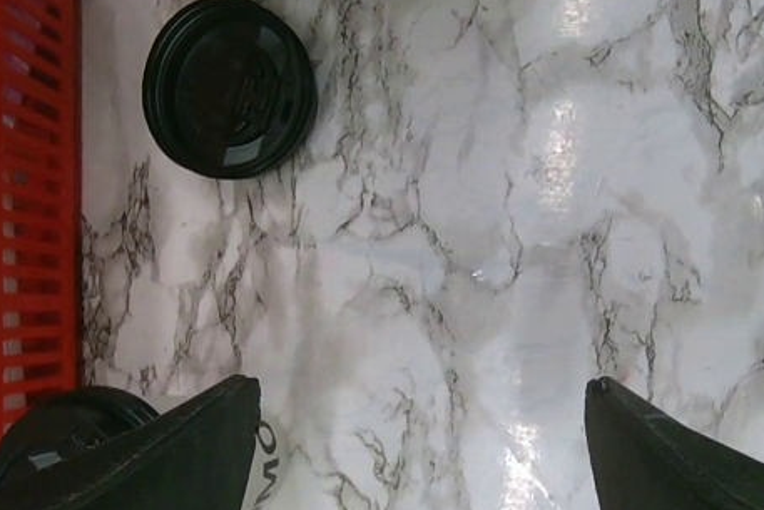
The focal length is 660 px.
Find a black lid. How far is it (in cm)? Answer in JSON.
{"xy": [229, 86], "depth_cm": 34.8}
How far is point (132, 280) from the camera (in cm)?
38.6
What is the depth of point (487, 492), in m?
0.32
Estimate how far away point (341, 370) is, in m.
0.35
